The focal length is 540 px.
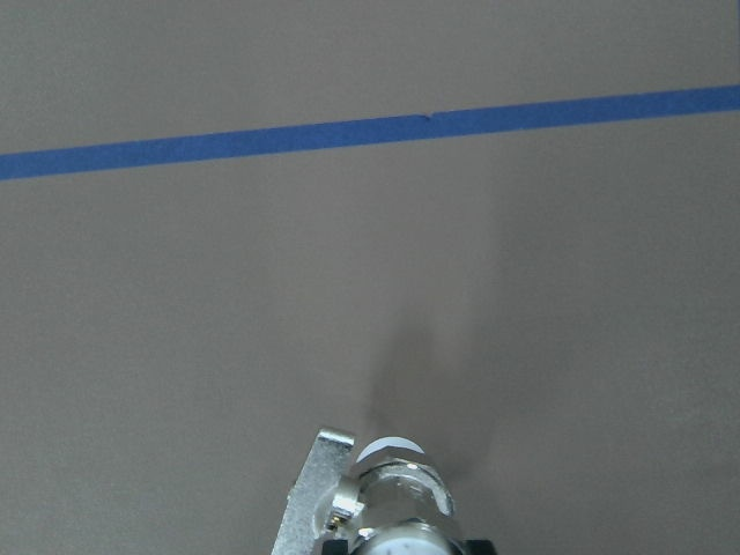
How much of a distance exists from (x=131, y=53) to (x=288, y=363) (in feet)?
0.457

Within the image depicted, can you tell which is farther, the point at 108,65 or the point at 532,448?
the point at 532,448

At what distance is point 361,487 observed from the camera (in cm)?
18.3

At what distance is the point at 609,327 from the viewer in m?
0.230

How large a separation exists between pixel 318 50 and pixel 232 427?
0.524ft

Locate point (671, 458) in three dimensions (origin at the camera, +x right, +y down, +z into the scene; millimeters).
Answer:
(133, 79, 237)

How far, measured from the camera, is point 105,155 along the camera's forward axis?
215 millimetres

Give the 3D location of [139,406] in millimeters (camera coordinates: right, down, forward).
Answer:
(-97, 53, 227)

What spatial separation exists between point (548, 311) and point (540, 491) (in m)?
0.081

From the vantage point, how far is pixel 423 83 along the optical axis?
0.217 m

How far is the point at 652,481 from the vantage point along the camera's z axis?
0.238 metres

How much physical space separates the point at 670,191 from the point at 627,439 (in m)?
0.109

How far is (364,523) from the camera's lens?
0.161 m

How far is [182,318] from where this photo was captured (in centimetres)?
22.3

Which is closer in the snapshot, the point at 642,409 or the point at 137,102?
the point at 137,102

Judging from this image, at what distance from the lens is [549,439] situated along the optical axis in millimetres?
234

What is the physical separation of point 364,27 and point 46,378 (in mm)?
195

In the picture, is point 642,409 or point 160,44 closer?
point 160,44

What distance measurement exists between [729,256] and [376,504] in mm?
181

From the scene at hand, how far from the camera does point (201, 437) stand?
22.9 centimetres

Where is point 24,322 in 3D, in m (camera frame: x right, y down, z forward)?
(-0.143, 0.017, 0.221)
